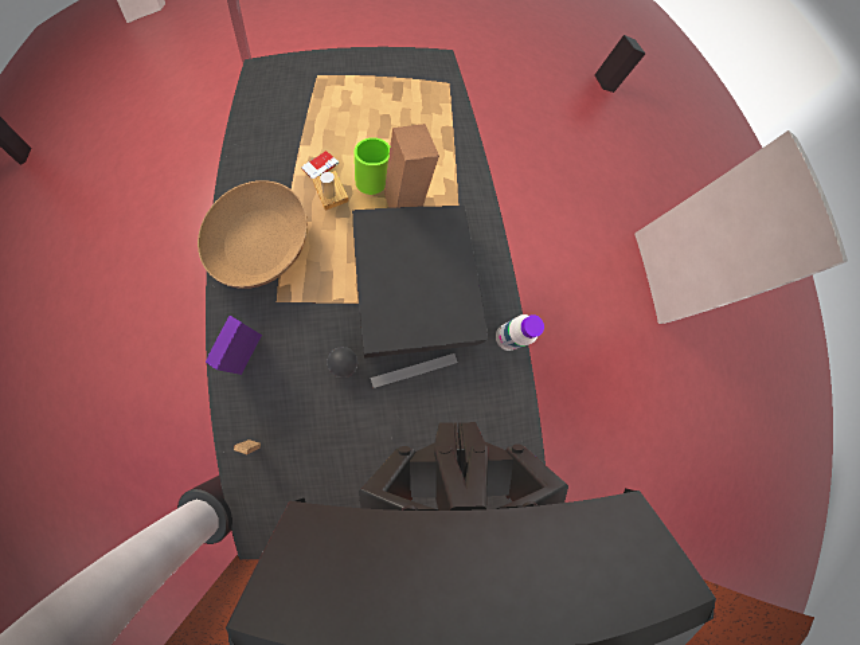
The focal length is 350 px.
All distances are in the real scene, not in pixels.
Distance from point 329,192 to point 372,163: 96 millimetres
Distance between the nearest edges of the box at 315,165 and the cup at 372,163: 42 millimetres
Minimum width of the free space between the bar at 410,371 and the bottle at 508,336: 73 millimetres
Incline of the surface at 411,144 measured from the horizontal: 0 deg
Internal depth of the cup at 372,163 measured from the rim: 81 millimetres
